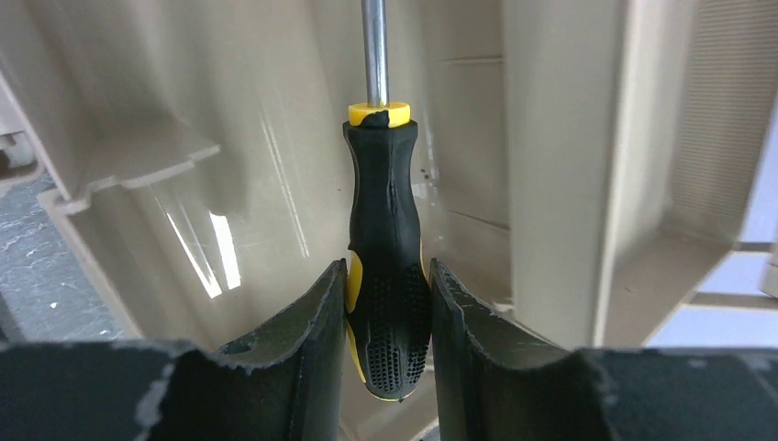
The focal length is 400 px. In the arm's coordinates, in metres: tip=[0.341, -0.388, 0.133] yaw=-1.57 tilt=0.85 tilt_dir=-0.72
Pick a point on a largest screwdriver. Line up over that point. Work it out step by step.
Largest screwdriver: pixel (387, 294)
Where the gripper would land: (277, 210)
Gap right in the picture ≈ -0.016 m (measured parallel to the ground, though from here the point appears right of the landing spot)
Gap up in the picture ≈ 0.004 m
Picture right, in the arm's axes = (cos(yaw), sin(yaw)) = (cos(-1.57), sin(-1.57)) = (0.001, -1.000)
Picture up, in the arm's axes = (-sin(yaw), cos(yaw)) = (1.000, 0.001)
Move = gap right × picture right + gap up × picture up = -0.016 × (0.001, -1.000) + 0.004 × (1.000, 0.001) = (0.004, 0.016) m
Target = tip + move = (0.341, -0.388) + (0.004, 0.016) = (0.345, -0.372) m
Length of the move = √(0.004² + 0.016²) = 0.016 m
Lined up to begin with (within 0.02 m)? 0.016 < 0.02, so yes
